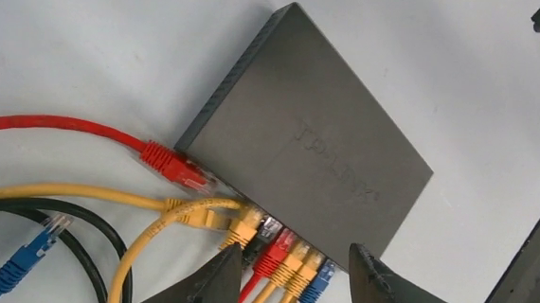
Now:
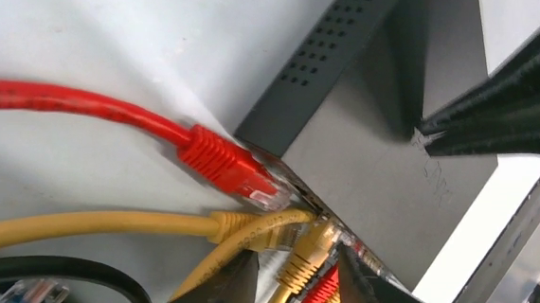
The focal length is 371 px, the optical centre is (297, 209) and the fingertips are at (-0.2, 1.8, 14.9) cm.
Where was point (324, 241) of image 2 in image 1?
[253, 221]
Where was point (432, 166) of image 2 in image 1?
[340, 166]
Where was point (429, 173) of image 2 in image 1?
[339, 172]
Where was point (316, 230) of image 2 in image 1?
[244, 213]
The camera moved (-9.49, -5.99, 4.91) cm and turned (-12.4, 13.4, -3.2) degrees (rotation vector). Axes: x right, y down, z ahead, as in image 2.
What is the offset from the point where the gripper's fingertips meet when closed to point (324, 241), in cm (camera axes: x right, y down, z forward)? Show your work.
Same point in image 1: (253, 221)
Lens distortion: small
Corrected for the turn = (253, 221) rotated by (12.4, -13.4, 3.2) degrees = (160, 133)
Parallax in x = 160 - 324 = -164 px
Pixels from centre = 160 - 297 = -137 px
Depth = (focal length × move right - pixels from centre × move ahead) / parallax = (371 × (-9.49) - (-137) × 4.91) / (-164) = (-3520.79 - (-672.67)) / (-164) = -2848.12 / (-164) = 17.4 cm
Right of the camera = (x - centre x) × depth / focal length = (324 - 297) × 17.4 / 371 = 1.3 cm
Down from the camera = (y - centre y) × depth / focal length = (241 - 209) × 17.4 / 371 = 1.5 cm
From the fingertips = (right, down, depth) - fingertips = (1.3, 1.5, 17.4) - (-0.2, 1.8, 14.9) = (1.5, -0.3, 2.5) cm
If I closed now, would that point be between the fingertips? no
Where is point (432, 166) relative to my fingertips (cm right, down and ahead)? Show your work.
Same point in image 1: (340, 166)
Lens distortion: small
Corrected for the turn = (340, 166) rotated by (12.4, -13.4, 3.2) degrees = (257, 81)
Parallax in x = 257 - 432 = -175 px
Pixels from centre = 257 - 297 = -40 px
Depth = (focal length × move right - pixels from centre × move ahead) / parallax = (371 × (-9.49) - (-40) × 4.91) / (-175) = (-3520.79 - (-196.4)) / (-175) = -3324.39 / (-175) = 19.0 cm
Right of the camera = (x - centre x) × depth / focal length = (432 - 297) × 19.0 / 371 = 6.9 cm
Down from the camera = (y - centre y) × depth / focal length = (166 - 209) × 19.0 / 371 = -2.2 cm
From the fingertips = (right, down, depth) - fingertips = (6.9, -2.2, 19.0) - (-0.2, 1.8, 14.9) = (7.1, -4.0, 4.1) cm
If I closed now, would that point be between the fingertips? no
